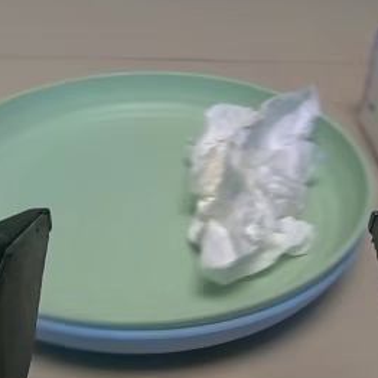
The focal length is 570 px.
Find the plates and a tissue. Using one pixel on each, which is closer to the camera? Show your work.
Plates: at (85, 192), depth: about 25.6 cm
Tissue: at (251, 192), depth: about 19.5 cm
Compare the depths: 19.5 < 25.6
Closer to the camera: tissue
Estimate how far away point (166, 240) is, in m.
0.227
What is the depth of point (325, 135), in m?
0.258
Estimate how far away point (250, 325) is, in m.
0.169
